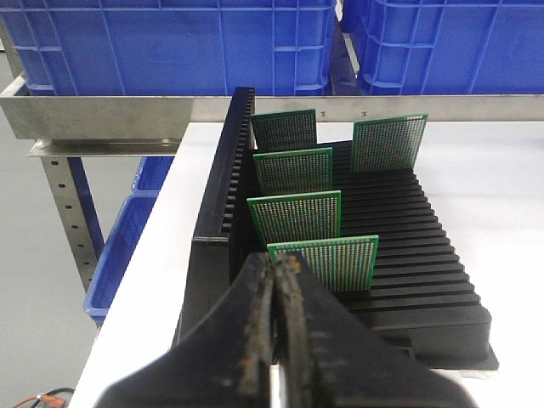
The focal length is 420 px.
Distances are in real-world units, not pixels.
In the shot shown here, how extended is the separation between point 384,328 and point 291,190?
0.136 m

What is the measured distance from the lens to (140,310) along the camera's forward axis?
0.309m

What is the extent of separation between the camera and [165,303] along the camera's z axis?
1.032 ft

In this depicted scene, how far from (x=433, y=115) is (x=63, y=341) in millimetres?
1123

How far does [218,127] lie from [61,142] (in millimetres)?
246

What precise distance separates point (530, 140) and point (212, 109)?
41.6 cm

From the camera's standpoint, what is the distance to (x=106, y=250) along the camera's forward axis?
87.9cm

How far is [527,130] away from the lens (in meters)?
0.556

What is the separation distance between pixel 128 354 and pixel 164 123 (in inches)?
14.84

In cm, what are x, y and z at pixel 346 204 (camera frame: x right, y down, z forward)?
(6.4, 1.7, 36.1)

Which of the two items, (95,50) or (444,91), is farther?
(444,91)

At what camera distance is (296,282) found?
0.101m

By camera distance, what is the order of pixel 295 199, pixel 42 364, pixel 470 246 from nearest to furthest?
pixel 295 199 → pixel 470 246 → pixel 42 364

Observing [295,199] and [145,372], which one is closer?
[145,372]

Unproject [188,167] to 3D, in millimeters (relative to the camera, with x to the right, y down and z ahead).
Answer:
(-98, -21, 484)

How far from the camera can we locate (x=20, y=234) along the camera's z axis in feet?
5.093

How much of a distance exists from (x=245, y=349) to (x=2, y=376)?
1304mm

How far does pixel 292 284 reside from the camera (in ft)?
0.330

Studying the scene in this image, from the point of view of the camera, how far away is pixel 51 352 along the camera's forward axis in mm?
1136

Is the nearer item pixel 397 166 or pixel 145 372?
pixel 145 372

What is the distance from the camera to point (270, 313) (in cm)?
10.5

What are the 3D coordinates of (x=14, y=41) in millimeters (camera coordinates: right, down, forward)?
(-324, -181, 527)

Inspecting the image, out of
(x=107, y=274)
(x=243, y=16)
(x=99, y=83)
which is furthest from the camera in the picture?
(x=107, y=274)
